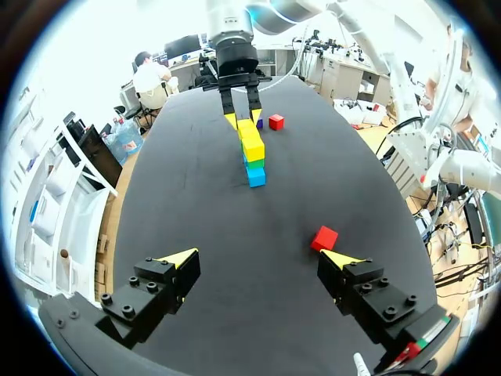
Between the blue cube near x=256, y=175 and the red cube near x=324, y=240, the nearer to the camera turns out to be the red cube.
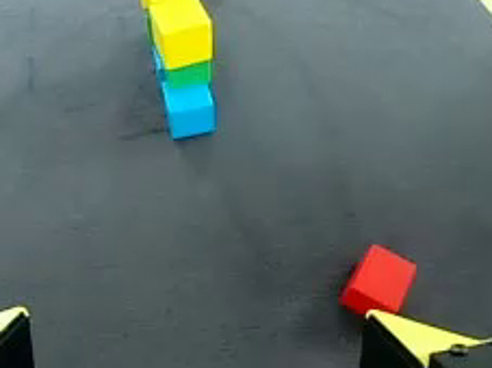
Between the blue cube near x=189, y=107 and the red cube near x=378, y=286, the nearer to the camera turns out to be the red cube.
